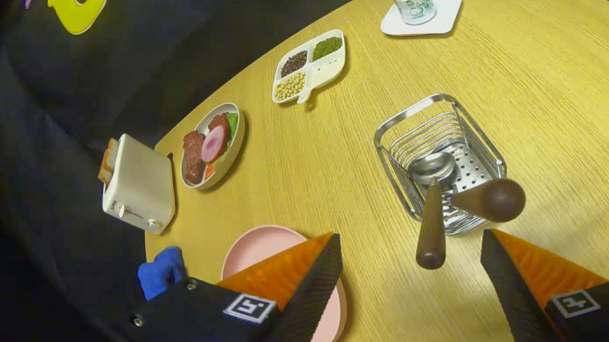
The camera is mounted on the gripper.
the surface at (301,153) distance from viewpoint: 423 millimetres
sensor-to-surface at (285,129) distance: 480 millimetres
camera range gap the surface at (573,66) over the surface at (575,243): 45 millimetres
